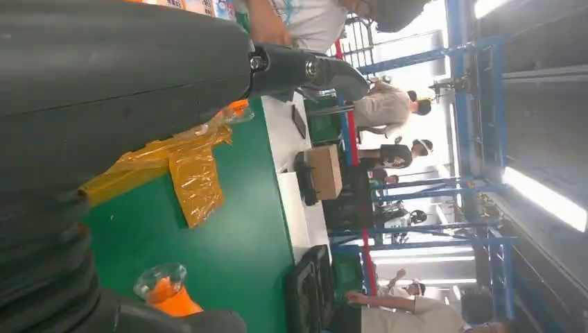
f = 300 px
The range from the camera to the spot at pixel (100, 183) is 340 millimeters.
